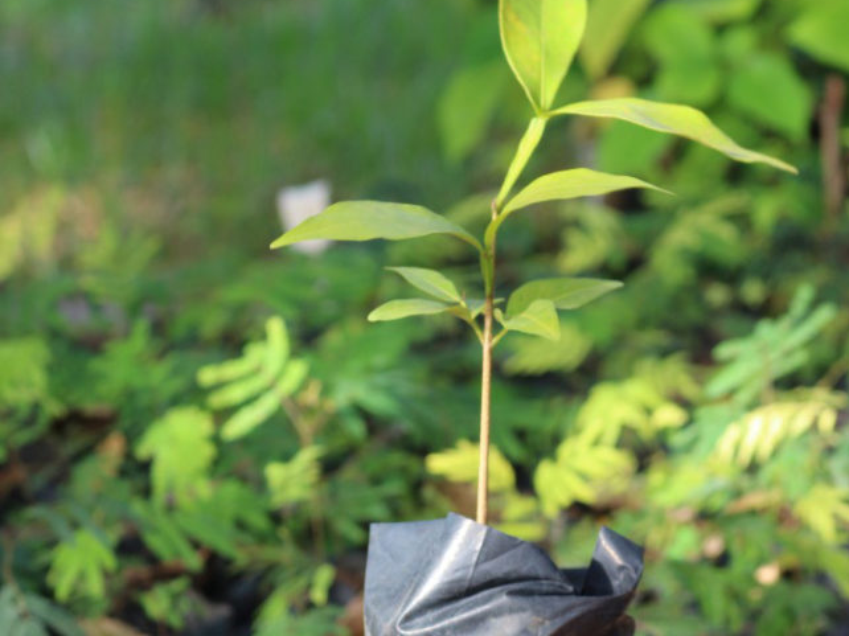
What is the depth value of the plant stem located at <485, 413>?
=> 46.9 centimetres
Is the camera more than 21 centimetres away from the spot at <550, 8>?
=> yes
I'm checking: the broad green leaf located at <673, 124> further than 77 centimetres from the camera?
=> no
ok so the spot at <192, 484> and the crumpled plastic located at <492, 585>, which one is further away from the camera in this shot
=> the spot at <192, 484>
